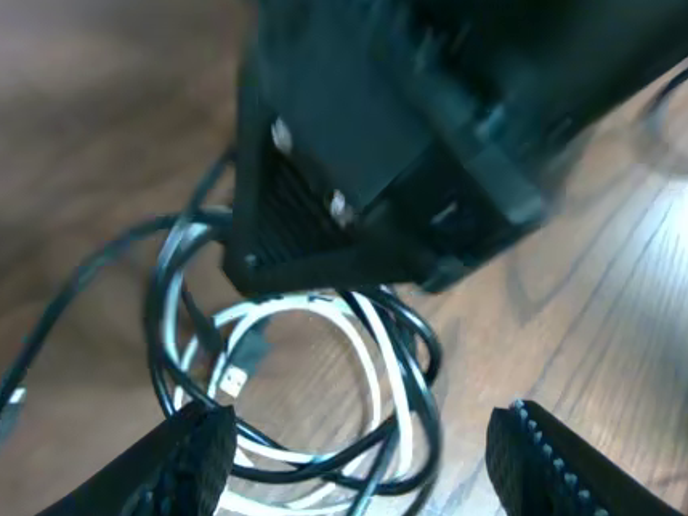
The range from the camera to the small pale plug at (233, 383) is 27.4 centimeters.
The range from the camera to the spot at (586, 290) is 35.6 centimeters.
The range from the camera to the spot at (239, 335) is 28.3 centimeters.
The range from the camera to the spot at (443, 95) is 7.8 centimeters.
The range from the camera to the spot at (263, 157) is 12.6 centimeters.
The range from the camera to the spot at (255, 396) is 27.5 centimeters.
In this image, the depth of the spot at (74, 249) is roughly 27.5 centimeters.
Seen from the camera, the spot at (355, 298) lies at a depth of 30.6 centimeters.
